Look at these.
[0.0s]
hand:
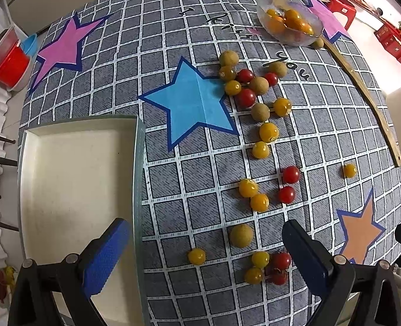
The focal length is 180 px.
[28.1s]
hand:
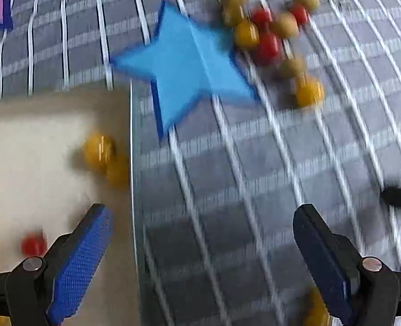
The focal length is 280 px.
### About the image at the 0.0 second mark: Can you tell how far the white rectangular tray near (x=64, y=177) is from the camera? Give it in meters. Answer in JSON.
{"answer_m": 0.207}

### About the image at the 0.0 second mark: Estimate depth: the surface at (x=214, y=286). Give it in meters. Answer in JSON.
{"answer_m": 0.192}

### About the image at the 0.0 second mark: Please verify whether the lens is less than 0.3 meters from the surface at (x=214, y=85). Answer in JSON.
{"answer": true}

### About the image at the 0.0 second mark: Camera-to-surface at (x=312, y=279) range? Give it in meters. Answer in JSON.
{"answer_m": 0.062}

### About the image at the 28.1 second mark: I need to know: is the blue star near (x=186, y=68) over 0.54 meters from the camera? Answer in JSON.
{"answer": false}

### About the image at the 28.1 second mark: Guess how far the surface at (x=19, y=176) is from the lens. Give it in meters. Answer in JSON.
{"answer_m": 0.201}

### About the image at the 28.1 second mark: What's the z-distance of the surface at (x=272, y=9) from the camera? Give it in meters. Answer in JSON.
{"answer_m": 0.235}

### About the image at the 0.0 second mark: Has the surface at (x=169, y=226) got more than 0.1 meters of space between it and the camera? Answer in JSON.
{"answer": true}

